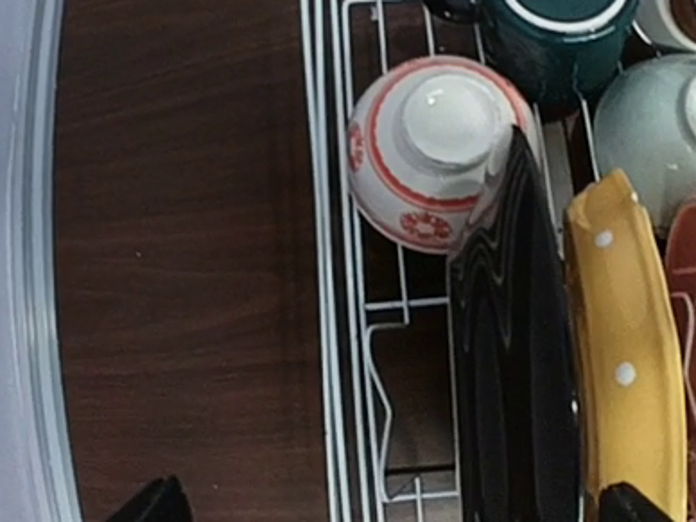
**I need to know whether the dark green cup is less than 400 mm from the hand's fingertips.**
Yes.

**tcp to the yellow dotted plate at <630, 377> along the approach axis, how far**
About 64 mm, forward only.

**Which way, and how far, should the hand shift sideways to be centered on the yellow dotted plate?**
Approximately 70 mm right.

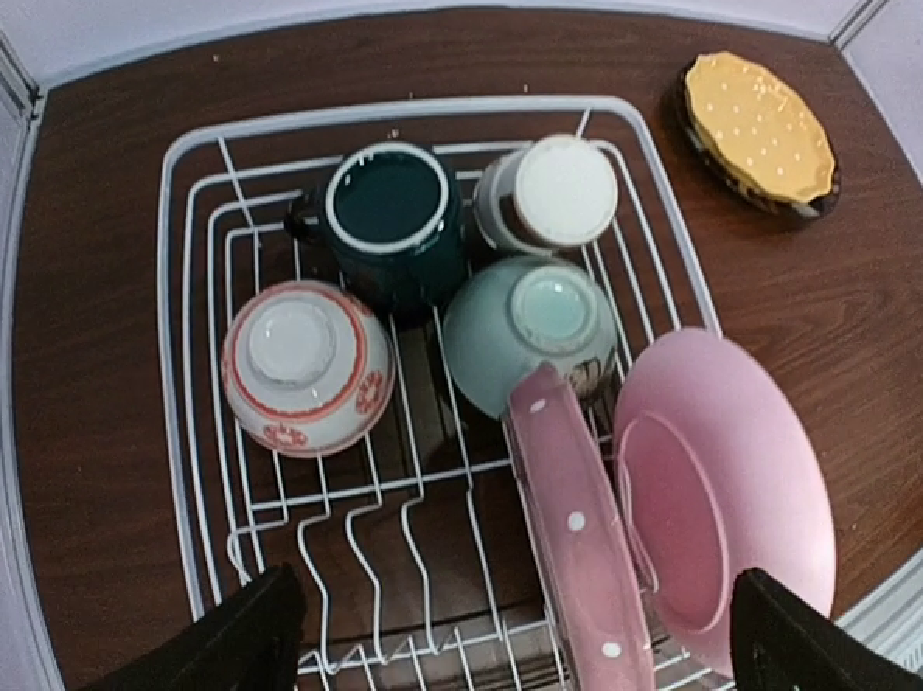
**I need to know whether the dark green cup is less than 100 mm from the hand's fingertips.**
No.

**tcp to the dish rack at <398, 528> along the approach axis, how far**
About 178 mm, forward only.

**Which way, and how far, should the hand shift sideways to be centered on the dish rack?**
Approximately 77 mm left.

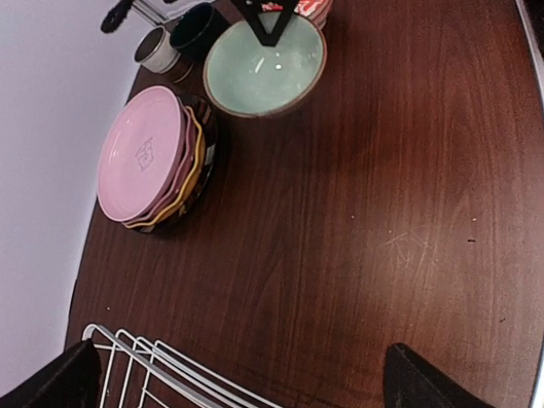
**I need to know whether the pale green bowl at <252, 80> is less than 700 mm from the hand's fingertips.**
Yes.

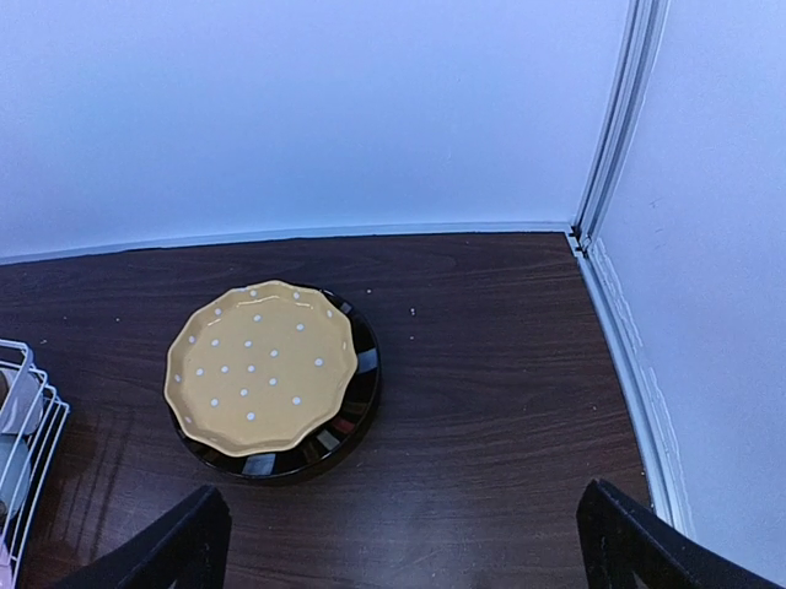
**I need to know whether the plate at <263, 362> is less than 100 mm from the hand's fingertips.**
No.

